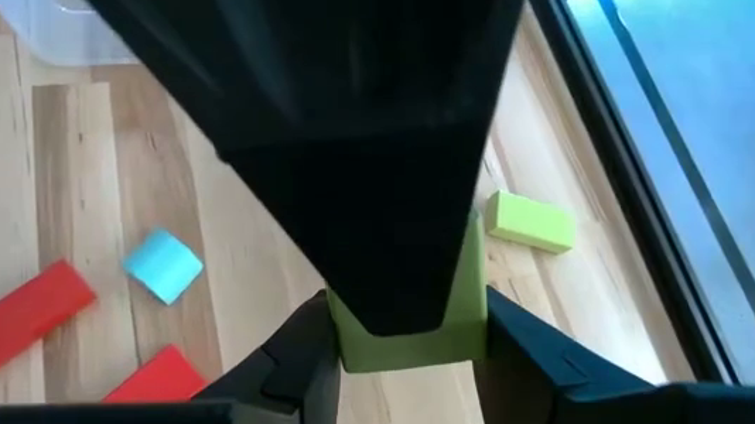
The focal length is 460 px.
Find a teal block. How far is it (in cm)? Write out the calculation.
Pixel: (161, 265)
Edge pixels: (142, 244), (187, 287)
Size in the image = √((187 - 142)² + (287 - 244)²) = 62 px
True size ≈ 3.4 cm
Depth = focal length × true size / size in the image = 460 × 3.4 / 62 = 25.2 cm
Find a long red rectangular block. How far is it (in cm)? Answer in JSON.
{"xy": [2, 331], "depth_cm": 22.4}
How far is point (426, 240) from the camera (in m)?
0.06
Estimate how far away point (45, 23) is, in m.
0.26
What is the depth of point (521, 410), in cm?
7.1
